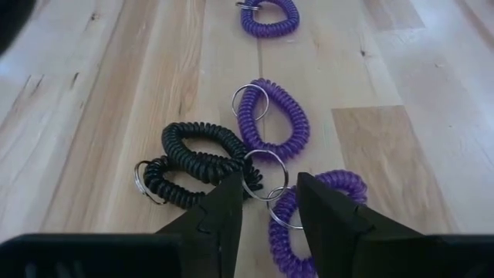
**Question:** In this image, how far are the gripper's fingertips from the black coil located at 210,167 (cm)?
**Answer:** 3.1 centimetres

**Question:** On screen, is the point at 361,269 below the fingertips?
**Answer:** yes

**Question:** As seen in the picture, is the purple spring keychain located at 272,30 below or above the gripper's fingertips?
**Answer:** above

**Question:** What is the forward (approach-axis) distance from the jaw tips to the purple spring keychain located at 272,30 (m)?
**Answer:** 0.111 metres

